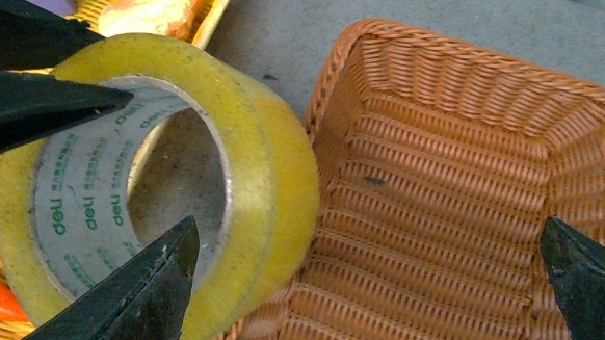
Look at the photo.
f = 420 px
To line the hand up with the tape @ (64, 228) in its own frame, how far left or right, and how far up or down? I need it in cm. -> The gripper should go 11 cm to the left and 4 cm down.
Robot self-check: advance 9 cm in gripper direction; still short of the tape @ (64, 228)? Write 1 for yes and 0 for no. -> 0
